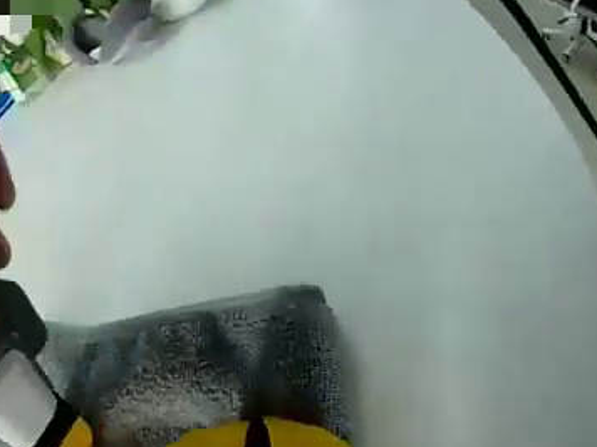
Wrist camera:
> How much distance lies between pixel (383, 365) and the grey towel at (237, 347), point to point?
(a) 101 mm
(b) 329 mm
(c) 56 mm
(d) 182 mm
(c) 56 mm
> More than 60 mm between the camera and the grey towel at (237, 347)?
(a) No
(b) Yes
(b) Yes
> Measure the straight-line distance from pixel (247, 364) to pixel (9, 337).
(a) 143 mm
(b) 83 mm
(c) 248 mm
(b) 83 mm
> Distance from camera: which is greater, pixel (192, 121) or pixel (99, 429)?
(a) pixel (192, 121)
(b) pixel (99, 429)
(a) pixel (192, 121)
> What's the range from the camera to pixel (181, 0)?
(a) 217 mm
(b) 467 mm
(b) 467 mm
